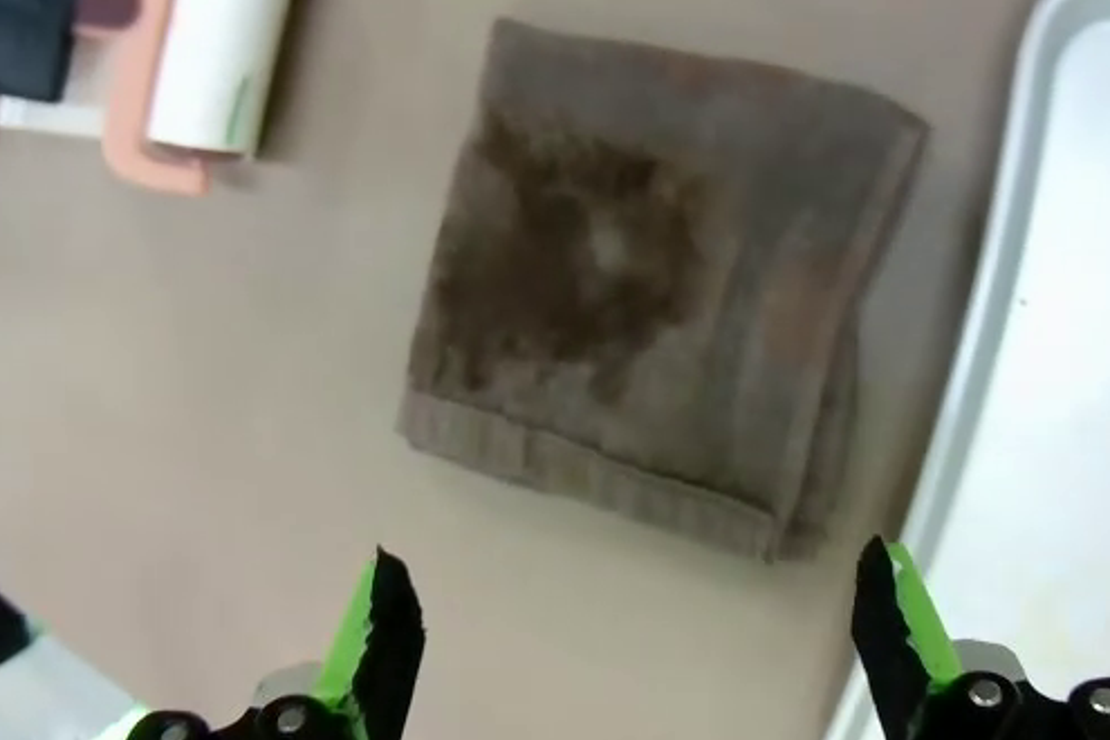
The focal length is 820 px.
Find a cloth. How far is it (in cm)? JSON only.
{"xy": [664, 229], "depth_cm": 26.9}
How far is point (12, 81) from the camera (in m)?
0.24
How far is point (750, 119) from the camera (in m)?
0.25
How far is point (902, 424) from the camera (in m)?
0.26
